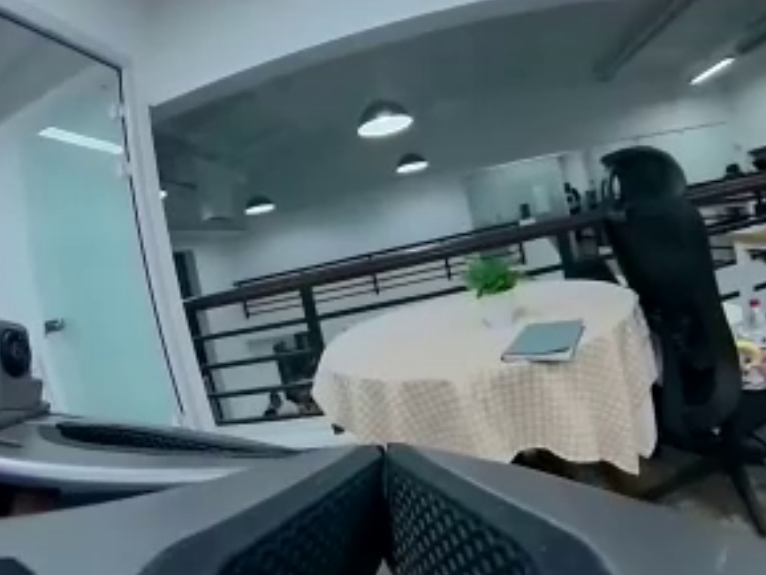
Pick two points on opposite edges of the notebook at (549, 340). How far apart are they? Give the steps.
Physical size ≈ 14.8 cm
Opposite edges: (512, 340), (579, 340)
Size in pixels = 579 − 512 = 67 px
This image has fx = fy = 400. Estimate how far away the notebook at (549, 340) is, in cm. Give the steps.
Distance = focal length × physical size ÷ size in pixels = 400 × 14.8 ÷ 67 = 88.4 cm
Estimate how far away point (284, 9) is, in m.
1.951
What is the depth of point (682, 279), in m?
0.874
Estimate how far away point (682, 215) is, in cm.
75.5
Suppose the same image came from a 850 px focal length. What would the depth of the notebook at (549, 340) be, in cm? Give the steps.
Distance = focal length × physical size ÷ size in pixels = 850 × 14.8 ÷ 67 = 187.8 cm
